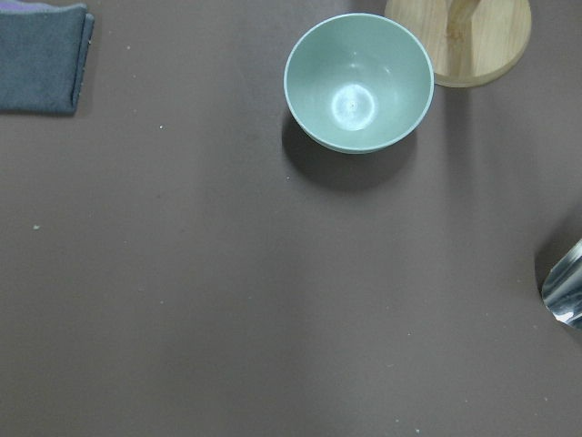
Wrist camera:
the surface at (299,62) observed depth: 0.41 m
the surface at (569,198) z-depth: 0.41 m
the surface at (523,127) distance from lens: 0.42 m
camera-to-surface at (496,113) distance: 0.43 m
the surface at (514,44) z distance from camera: 0.43 m
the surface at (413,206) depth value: 0.41 m
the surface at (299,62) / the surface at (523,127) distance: 0.23 m
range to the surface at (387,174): 0.42 m
